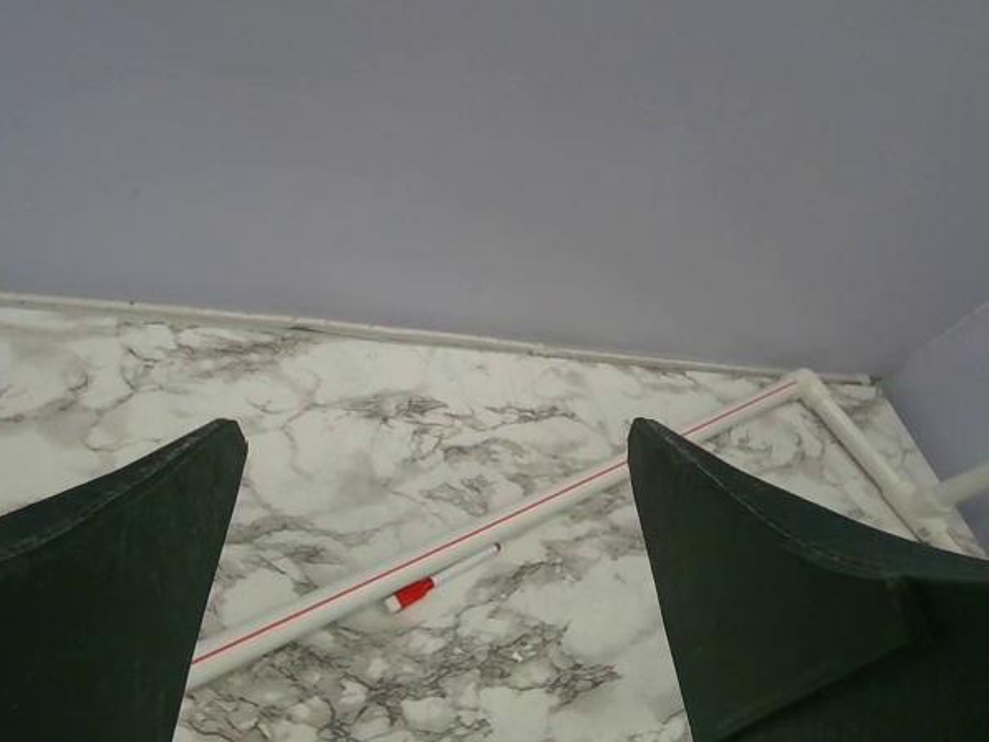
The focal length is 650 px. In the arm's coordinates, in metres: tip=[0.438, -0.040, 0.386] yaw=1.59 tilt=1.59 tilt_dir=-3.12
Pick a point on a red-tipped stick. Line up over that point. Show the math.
Red-tipped stick: at (434, 582)
Where the gripper would land: (251, 738)
Offset right in the picture ≈ 0.119 m
Offset up in the picture ≈ 0.117 m
Picture right, in the arm's axes = (cos(yaw), sin(yaw)) = (cos(1.59), sin(1.59)) = (-0.019, 1.000)
Picture up, in the arm's axes = (-sin(yaw), cos(yaw)) = (-1.000, -0.019)
Move = offset right × picture right + offset up × picture up = 0.119 × (-0.019, 1.000) + 0.117 × (-1.000, -0.019) = (-0.119, 0.117) m
Target = tip + move = (0.438, -0.040) + (-0.119, 0.117) = (0.319, 0.077) m
Length of the move = √((-0.119)² + 0.117²) = 0.167 m
Lined up before moving (within 0.02 m)? 0.167 ≥ 0.02, so no
